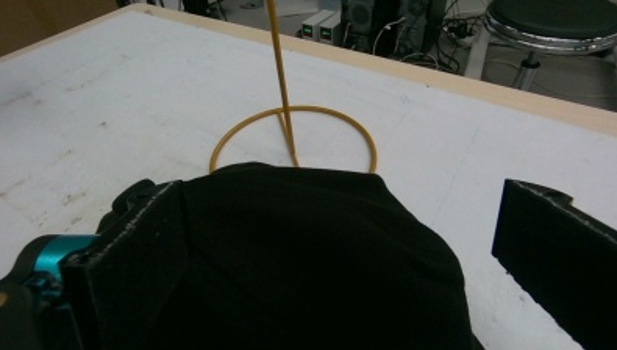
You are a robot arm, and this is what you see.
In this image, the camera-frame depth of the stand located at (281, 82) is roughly 26.8 cm.
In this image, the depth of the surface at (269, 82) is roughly 43.1 cm.
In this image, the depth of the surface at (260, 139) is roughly 35.0 cm.
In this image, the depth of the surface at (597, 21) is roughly 82.2 cm.
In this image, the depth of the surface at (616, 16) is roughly 83.0 cm.
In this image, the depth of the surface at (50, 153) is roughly 35.8 cm.
